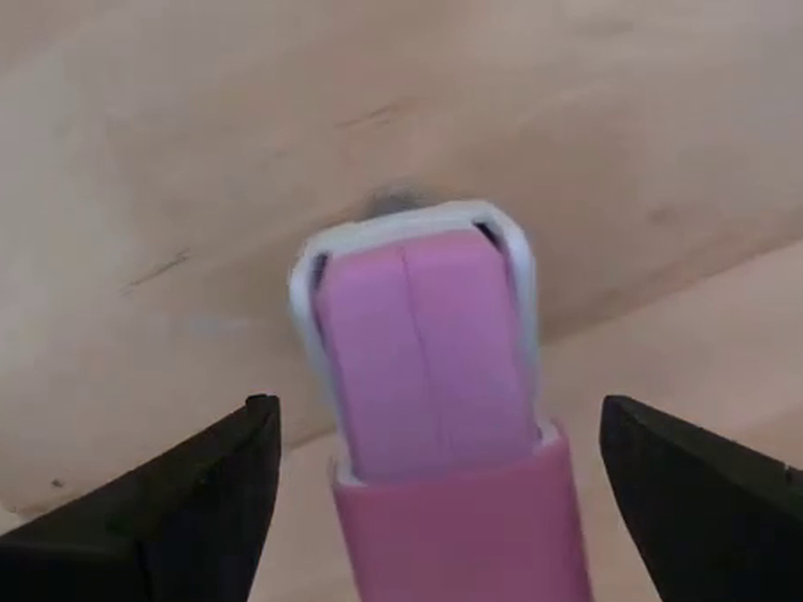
Your fingertips get to the pink stapler seen at x=412, y=278 if you move the hand 1 cm to the left, 4 cm up and 4 cm back.
